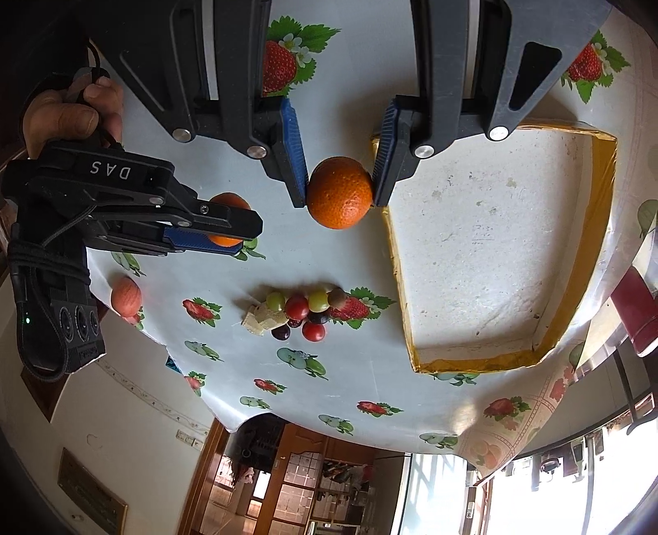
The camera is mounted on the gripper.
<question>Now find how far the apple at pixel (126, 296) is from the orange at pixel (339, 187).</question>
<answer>43.2 cm</answer>
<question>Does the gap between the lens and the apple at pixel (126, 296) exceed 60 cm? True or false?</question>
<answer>False</answer>
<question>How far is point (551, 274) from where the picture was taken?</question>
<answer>19.2 cm</answer>
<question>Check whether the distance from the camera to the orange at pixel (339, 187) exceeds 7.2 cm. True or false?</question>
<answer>True</answer>
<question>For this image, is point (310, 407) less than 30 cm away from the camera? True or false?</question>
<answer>False</answer>
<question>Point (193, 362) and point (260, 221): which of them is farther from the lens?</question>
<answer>Point (193, 362)</answer>
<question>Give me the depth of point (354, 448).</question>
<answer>161.7 cm</answer>
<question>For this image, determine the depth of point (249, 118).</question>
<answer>6.0 cm</answer>
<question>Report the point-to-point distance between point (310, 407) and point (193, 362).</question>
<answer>29.9 cm</answer>
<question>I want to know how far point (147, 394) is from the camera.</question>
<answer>148.9 cm</answer>
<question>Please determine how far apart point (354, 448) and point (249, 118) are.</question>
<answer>217.5 cm</answer>
